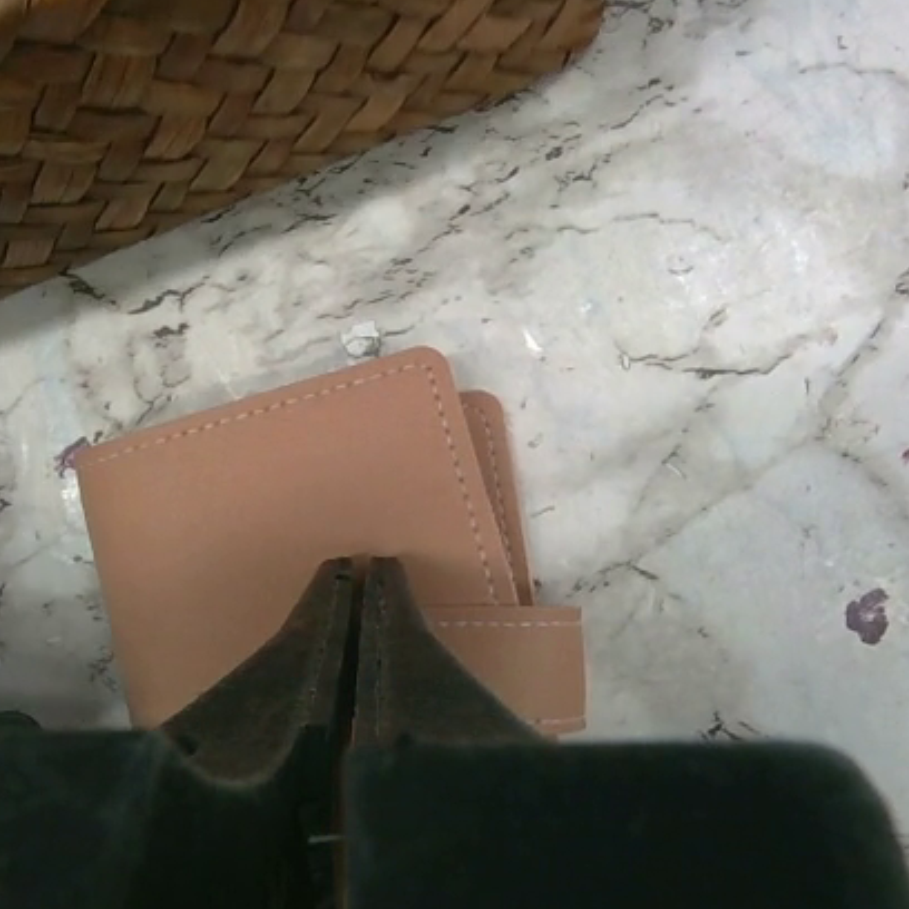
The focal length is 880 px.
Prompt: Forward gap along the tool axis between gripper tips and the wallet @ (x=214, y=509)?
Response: about 1.4 cm

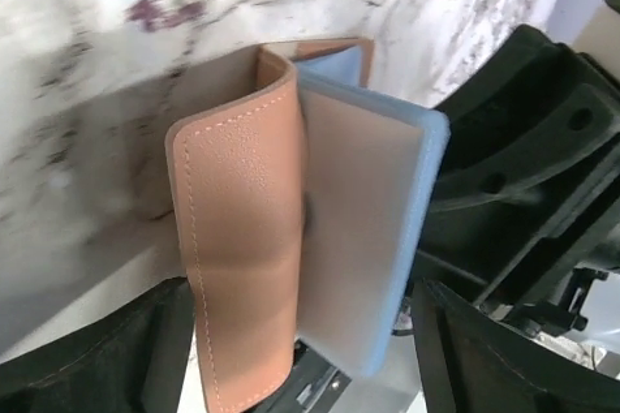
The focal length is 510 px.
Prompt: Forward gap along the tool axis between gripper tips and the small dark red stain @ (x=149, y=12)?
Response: about 4.1 cm

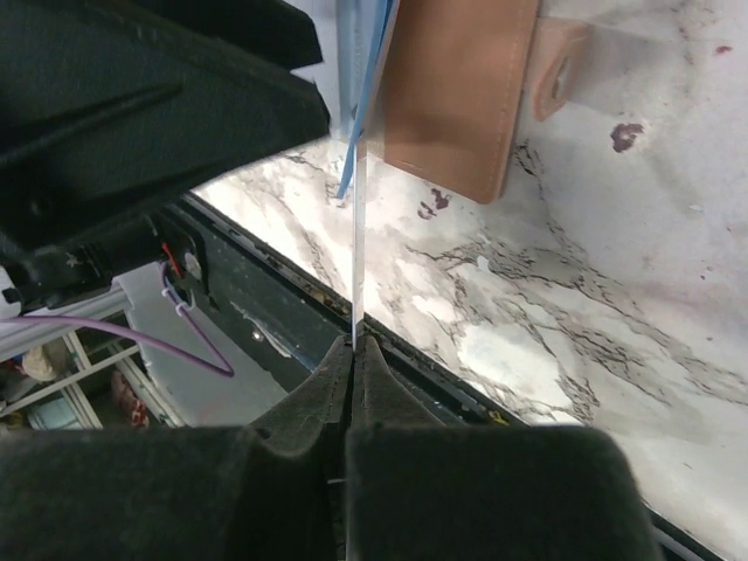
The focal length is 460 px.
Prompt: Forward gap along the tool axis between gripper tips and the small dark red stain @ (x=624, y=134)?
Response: about 4.2 cm

